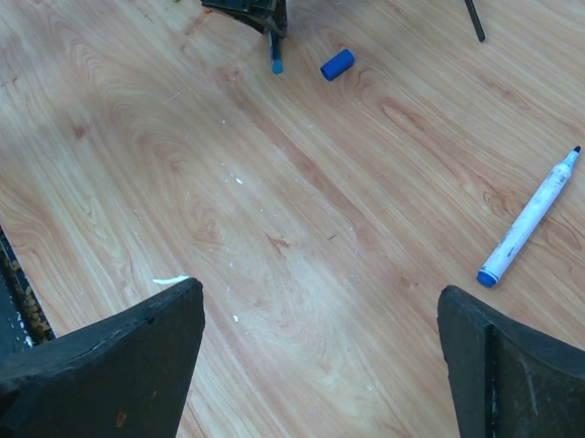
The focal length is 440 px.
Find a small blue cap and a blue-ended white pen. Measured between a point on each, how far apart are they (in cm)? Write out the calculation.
Small blue cap: at (343, 61), depth ≈ 40.8 cm
Blue-ended white pen: at (491, 271), depth ≈ 31.8 cm
Gap in the image plane ≈ 22.1 cm
Depth gap = 40.8 - 31.8 = 9.0 cm
Straight-line distance = √(gap in the image plane² + depth gap²) = √(22.1² + 9.0²) = 23.9 cm
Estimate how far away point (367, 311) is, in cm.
33.9
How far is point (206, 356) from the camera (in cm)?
34.8
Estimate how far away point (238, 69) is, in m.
0.443
